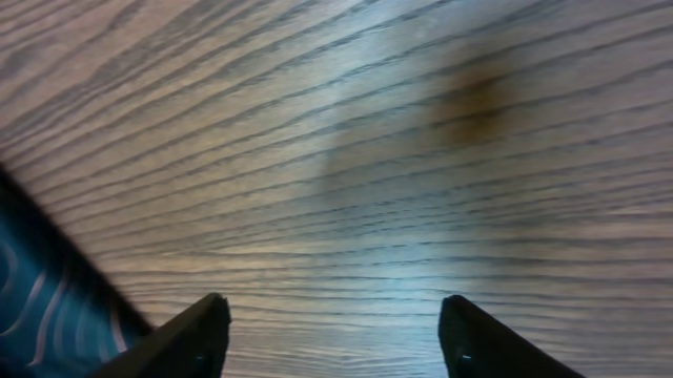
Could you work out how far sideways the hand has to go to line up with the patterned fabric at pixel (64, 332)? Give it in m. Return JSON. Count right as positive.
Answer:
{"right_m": -0.179}
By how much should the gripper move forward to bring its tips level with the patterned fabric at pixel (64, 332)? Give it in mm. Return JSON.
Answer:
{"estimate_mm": 91}
